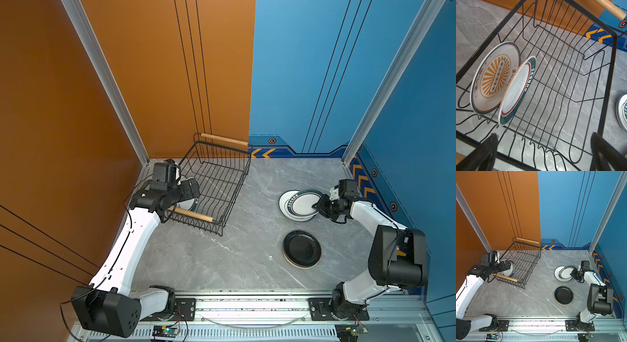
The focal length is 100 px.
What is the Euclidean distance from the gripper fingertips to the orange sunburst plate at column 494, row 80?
20.0 cm.
